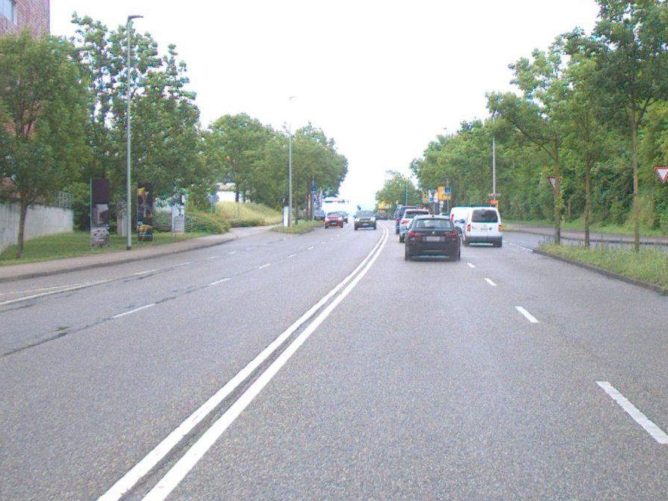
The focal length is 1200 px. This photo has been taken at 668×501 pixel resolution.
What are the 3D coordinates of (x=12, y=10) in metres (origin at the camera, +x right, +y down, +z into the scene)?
(-19.08, -13.67, 73.09)

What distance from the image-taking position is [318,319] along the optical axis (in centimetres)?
1687

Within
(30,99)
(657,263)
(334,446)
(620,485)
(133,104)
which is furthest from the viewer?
(133,104)

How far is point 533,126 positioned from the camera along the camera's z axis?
161ft

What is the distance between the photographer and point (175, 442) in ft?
26.8

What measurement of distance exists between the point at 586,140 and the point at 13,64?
74.2ft

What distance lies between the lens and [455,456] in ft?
25.1

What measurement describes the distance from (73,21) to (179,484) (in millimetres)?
56029

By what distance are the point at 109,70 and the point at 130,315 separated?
41.4 metres

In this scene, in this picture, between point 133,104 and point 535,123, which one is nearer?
point 535,123

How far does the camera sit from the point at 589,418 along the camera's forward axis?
8.96 metres

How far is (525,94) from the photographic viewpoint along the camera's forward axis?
4698 cm

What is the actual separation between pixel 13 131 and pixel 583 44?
26.1 meters

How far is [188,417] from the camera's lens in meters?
9.22

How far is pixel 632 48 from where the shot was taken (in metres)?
30.4

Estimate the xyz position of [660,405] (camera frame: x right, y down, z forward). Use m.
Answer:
(2.67, 1.21, 9.65)

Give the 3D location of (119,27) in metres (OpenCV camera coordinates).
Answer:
(-10.67, -10.63, 60.70)

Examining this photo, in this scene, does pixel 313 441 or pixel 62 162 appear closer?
pixel 313 441

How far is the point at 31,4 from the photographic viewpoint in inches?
3028

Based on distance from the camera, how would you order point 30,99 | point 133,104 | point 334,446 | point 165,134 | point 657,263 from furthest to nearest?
point 165,134 → point 133,104 → point 30,99 → point 657,263 → point 334,446

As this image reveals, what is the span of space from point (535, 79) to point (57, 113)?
1859cm

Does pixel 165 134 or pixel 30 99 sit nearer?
pixel 30 99

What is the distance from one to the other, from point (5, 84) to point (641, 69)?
25.5m
